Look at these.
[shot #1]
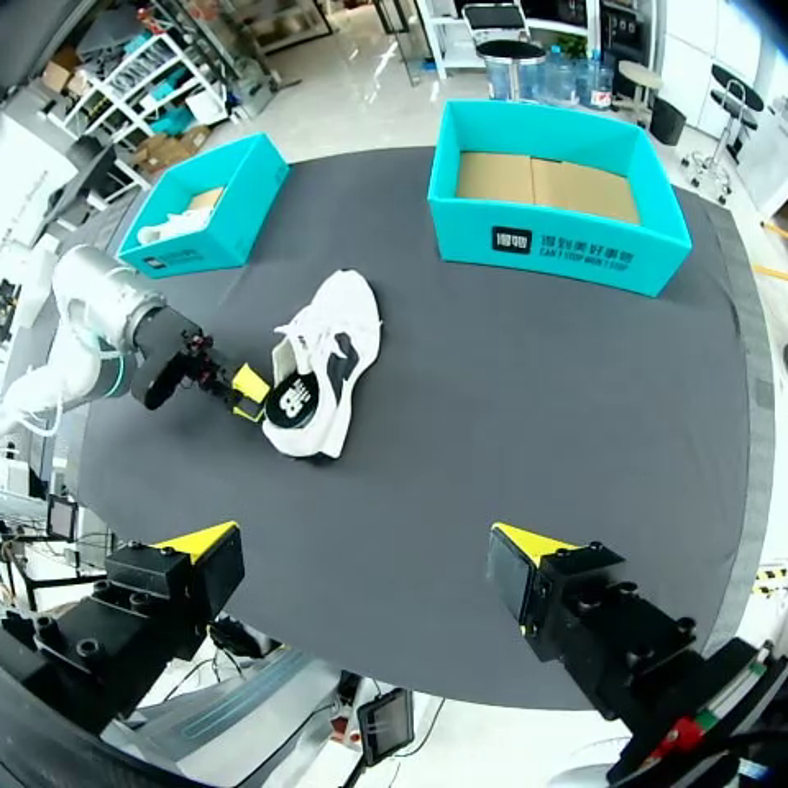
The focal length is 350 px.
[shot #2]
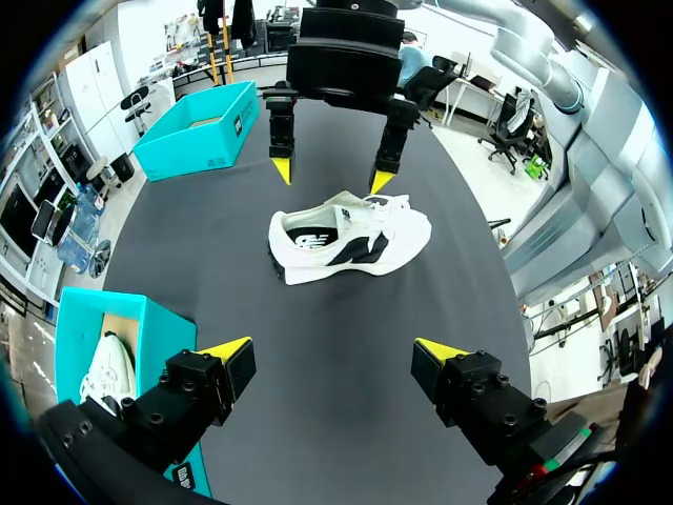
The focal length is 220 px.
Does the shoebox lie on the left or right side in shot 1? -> Right
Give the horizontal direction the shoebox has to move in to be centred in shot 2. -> Right
